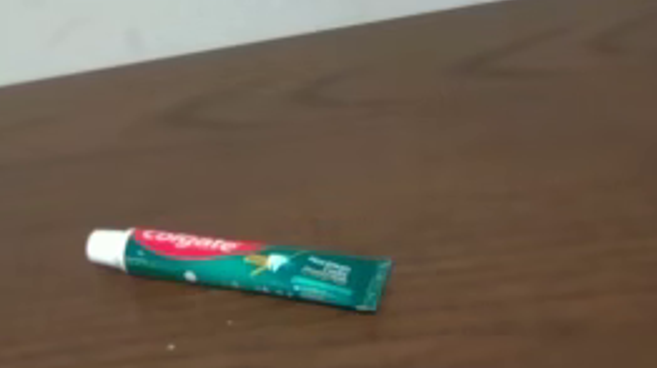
Please identify which of the point at (399, 309) and the point at (334, 113) is nearest the camera. Answer: The point at (399, 309).
Please identify which of the point at (146, 239) and the point at (229, 58) is nearest the camera. Answer: The point at (146, 239).
Please identify which of the point at (327, 53) and the point at (462, 209) is nearest the camera. Answer: The point at (462, 209).
In this picture, how far from the camera is the point at (392, 239), in cm? Answer: 40.4 centimeters.
Estimate the distance that separates the point at (146, 239) and the point at (229, 58). Give it in cm. Answer: About 24.3 centimeters apart.
how far is the point at (399, 309) from the point at (327, 53) in real life
Give it in cm. Answer: About 27.4 centimeters.
How far apart are the point at (334, 113) and the point at (462, 209) in real space, point to point, in cm? Answer: About 13.0 centimeters.
